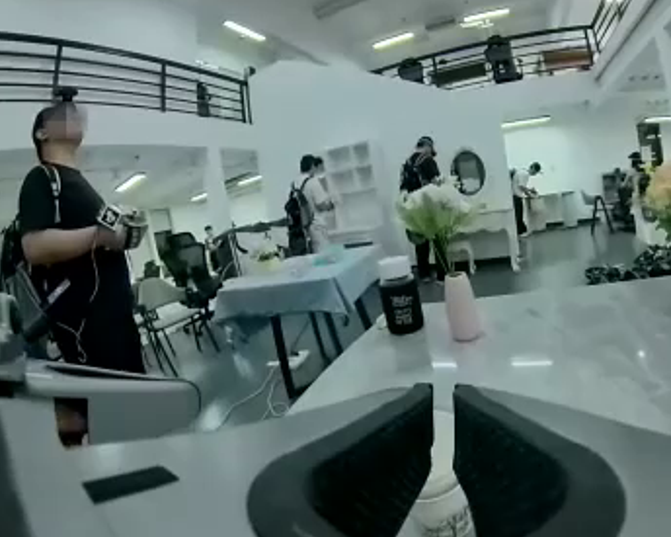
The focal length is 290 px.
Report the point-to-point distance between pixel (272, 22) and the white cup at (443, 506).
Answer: roughly 6.52 metres
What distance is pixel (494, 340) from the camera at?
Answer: roughly 0.47 metres
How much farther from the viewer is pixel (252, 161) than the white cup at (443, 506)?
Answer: roughly 4.78 metres
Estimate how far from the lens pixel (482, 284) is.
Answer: roughly 2.77 metres
